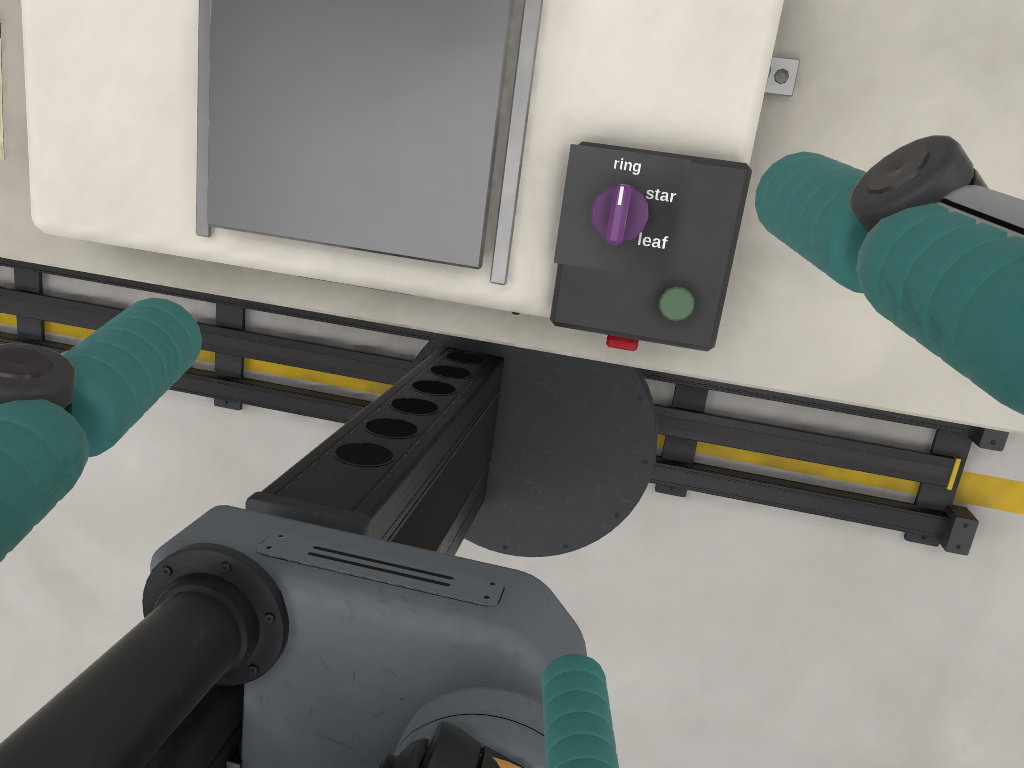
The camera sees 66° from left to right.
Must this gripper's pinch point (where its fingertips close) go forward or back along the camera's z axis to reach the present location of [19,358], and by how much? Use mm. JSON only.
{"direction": "back", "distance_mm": 49}

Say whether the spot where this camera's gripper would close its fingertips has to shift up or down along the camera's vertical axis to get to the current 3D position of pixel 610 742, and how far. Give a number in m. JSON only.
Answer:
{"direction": "down", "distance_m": 0.070}

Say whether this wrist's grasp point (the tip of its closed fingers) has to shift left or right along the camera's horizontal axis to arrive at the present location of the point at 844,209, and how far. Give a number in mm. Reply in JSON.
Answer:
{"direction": "right", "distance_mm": 48}

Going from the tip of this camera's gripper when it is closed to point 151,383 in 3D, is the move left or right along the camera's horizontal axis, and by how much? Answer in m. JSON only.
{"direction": "left", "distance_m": 0.062}

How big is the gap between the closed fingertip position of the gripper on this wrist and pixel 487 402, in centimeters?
100.7

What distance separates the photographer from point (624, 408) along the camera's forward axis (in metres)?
1.242

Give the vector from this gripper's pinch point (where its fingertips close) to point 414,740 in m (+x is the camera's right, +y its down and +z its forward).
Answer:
(-0.043, 0.151, 0.187)

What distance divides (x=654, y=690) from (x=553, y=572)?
1.093 feet

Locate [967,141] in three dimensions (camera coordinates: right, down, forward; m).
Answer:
(0.305, -0.163, 0.527)

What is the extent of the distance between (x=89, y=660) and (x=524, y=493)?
131.0cm

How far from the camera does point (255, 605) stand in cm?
44.7

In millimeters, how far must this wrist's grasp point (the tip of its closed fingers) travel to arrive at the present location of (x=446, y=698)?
271

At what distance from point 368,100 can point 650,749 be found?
1.576 meters

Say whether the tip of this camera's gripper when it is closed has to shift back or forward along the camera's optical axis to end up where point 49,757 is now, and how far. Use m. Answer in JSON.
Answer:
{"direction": "forward", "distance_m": 0.152}

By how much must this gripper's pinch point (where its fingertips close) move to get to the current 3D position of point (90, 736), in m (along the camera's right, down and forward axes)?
(-0.179, 0.141, 0.168)

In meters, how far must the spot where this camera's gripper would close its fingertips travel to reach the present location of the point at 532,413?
1.107

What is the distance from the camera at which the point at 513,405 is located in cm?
127.5

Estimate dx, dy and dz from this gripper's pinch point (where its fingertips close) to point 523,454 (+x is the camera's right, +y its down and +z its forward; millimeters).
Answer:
(19, 107, 1128)

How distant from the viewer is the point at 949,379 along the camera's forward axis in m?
0.569

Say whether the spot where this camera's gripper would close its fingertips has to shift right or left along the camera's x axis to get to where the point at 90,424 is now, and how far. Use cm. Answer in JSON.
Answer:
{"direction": "left", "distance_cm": 6.5}
